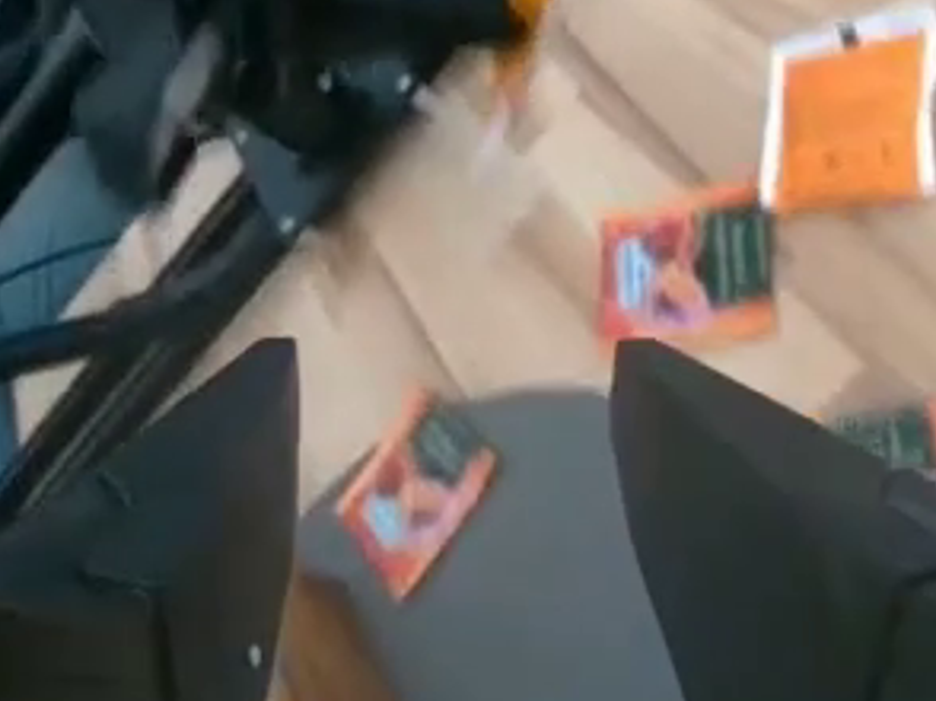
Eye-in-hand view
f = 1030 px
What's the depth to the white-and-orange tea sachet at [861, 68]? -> 39.7 centimeters
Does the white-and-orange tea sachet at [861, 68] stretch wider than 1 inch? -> yep
